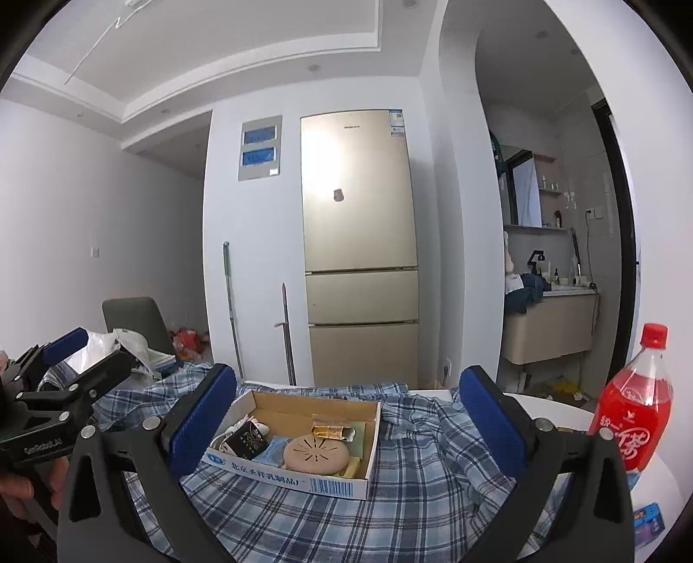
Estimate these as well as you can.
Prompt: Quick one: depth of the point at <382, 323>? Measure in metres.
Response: approximately 1.23m

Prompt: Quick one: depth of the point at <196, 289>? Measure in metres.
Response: approximately 3.36m

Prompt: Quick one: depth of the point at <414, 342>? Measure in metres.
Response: approximately 1.22m

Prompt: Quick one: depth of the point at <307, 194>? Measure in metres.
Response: approximately 1.20m

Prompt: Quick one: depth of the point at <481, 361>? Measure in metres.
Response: approximately 1.28m

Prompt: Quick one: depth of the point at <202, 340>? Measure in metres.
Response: approximately 2.95m

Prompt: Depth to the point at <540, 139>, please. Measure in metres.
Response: approximately 1.47m

